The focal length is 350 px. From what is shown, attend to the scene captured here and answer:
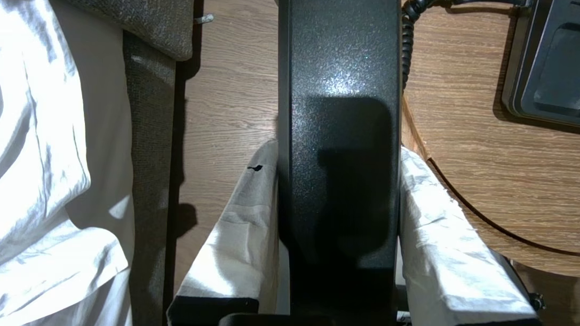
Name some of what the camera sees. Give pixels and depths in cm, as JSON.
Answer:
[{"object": "handset", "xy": [336, 80], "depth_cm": 8.7}]

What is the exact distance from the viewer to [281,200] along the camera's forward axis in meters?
0.089

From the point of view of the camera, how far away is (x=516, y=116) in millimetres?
289

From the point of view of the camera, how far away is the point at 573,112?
26.3cm

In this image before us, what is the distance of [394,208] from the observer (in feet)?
0.282

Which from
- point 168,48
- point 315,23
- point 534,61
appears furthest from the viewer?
point 168,48

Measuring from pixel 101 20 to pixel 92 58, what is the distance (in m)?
0.052

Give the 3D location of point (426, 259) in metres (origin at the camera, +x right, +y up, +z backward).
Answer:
(0.026, -0.019, -0.065)

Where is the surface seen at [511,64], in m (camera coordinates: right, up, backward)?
(0.178, 0.079, -0.271)

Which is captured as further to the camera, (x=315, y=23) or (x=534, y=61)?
(x=534, y=61)

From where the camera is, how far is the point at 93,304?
455 millimetres

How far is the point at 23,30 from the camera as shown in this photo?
10.63 inches

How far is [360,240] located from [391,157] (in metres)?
0.023

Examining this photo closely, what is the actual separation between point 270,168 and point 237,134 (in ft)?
2.573

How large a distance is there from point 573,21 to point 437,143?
129mm

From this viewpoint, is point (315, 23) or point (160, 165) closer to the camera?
point (315, 23)

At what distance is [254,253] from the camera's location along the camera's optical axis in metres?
0.065

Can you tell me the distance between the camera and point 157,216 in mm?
692
